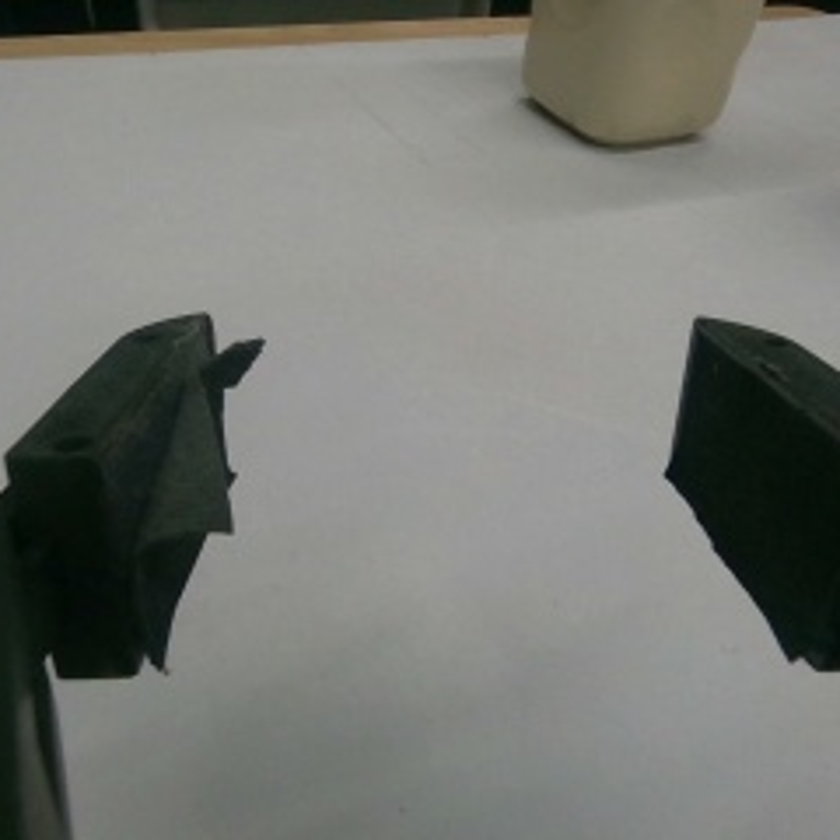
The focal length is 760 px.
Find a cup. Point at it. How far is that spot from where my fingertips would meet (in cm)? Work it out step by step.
Where the fingertips would meet: at (447, 387), depth ≈ 10.8 cm
Cup: at (638, 64), depth ≈ 32.0 cm
Ahead = object depth - fingertip depth = 32.0 - 10.8 = 21.2 cm
Right of the fingertips ≈ 9.0 cm
Down from the fingertips ≈ -14.6 cm
Distance = sqrt(ahead^2 + right^2 + down^2) = sqrt(21.2^2 + 9.0^2 + (-14.6)^2) = 27.3 cm
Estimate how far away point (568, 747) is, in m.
0.141
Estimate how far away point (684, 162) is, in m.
0.349
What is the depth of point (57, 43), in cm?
43.0
